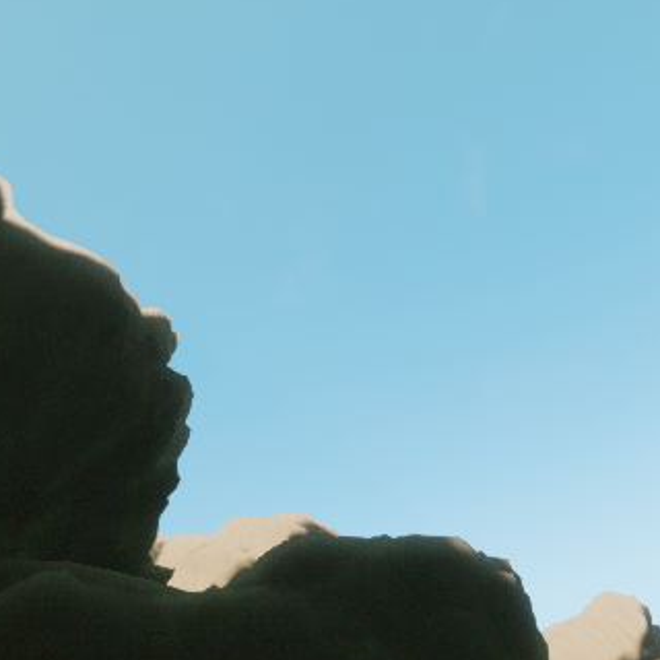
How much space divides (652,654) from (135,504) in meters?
71.6

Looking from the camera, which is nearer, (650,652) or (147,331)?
(147,331)

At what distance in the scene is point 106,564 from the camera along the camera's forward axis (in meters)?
31.9

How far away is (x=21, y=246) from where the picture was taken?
113ft

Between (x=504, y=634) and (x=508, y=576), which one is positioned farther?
(x=508, y=576)

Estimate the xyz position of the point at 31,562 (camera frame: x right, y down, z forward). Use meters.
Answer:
(-10.16, 7.96, 26.85)

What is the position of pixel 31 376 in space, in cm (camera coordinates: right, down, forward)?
(-1288, 175, 3276)

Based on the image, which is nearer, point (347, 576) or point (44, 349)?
point (347, 576)

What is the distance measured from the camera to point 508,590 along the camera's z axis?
2356 centimetres

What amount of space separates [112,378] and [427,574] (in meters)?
19.7

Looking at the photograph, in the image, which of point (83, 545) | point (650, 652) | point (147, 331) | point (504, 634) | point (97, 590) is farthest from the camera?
point (650, 652)

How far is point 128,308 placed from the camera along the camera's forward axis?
3974cm

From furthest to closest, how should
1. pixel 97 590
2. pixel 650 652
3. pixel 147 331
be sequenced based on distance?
1. pixel 650 652
2. pixel 147 331
3. pixel 97 590

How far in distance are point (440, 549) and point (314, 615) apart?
5.07 m

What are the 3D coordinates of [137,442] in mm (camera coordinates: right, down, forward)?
(-8799, 5088, 34722)

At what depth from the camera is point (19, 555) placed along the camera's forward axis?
30.3 m

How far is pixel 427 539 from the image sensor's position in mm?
24841

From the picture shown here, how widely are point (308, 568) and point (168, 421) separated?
46.7 feet

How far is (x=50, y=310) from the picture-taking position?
34698 mm

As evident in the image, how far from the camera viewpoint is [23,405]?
105 ft

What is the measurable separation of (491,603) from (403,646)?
3.94m

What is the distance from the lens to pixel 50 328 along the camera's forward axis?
112ft

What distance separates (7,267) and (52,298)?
2.44 metres
